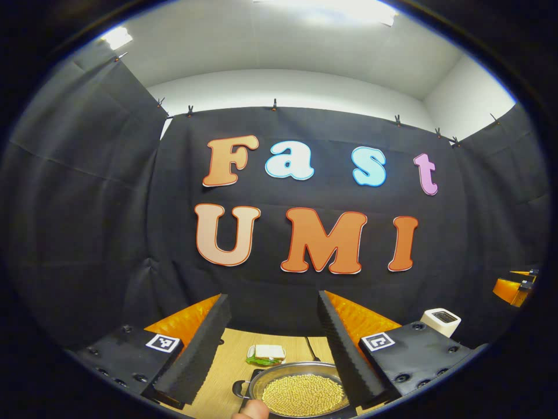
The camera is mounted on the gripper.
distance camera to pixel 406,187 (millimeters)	744
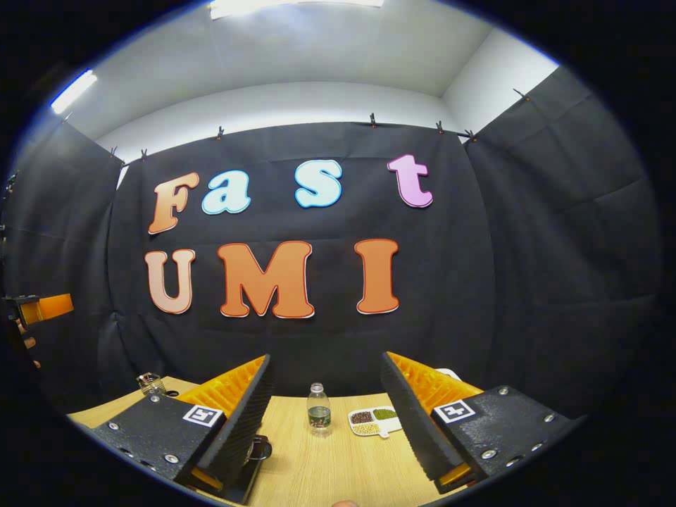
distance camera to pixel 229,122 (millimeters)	984
